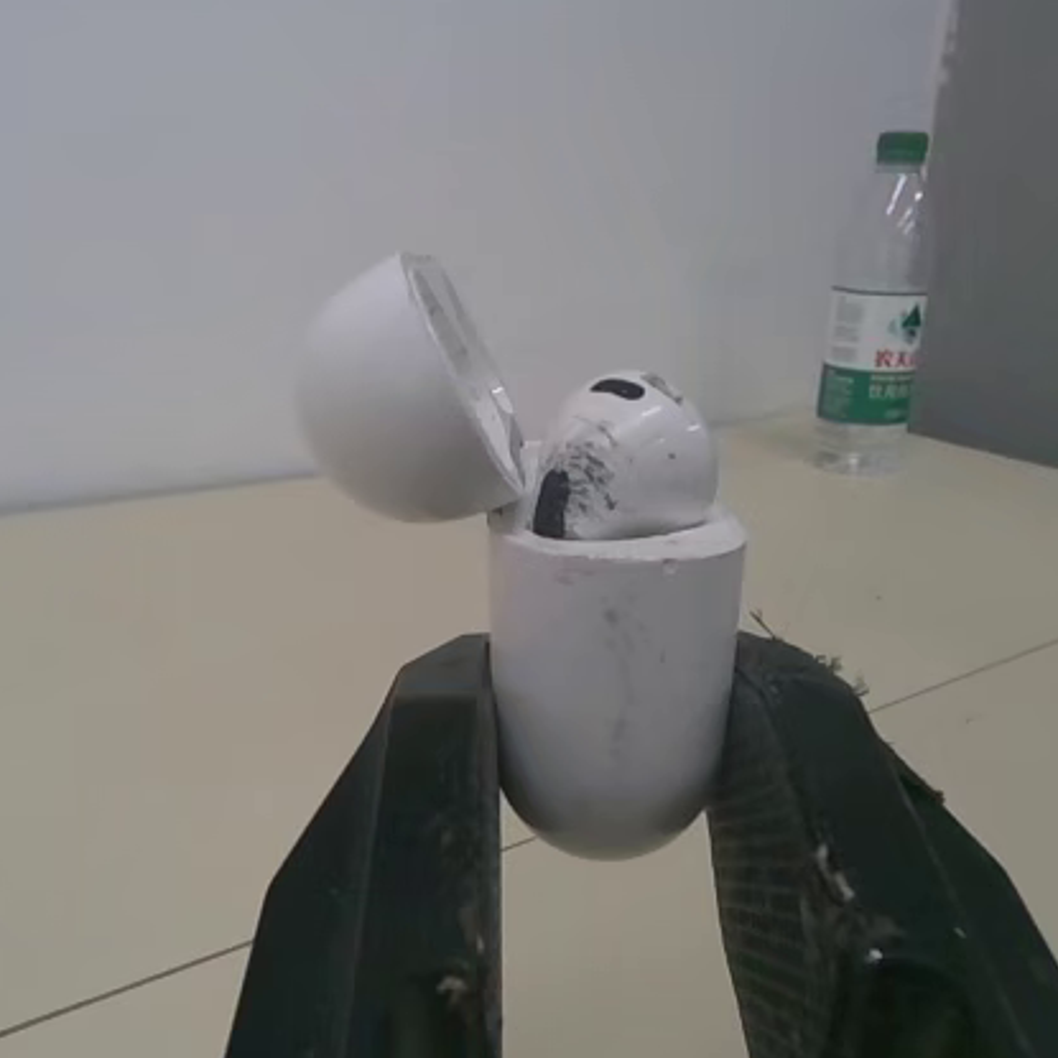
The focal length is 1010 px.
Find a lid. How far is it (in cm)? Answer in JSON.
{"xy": [401, 396], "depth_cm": 7.2}
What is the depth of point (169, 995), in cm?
23.7
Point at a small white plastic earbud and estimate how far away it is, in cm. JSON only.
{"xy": [628, 455], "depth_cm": 7.6}
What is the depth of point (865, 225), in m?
0.664
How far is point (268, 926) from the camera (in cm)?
6.3
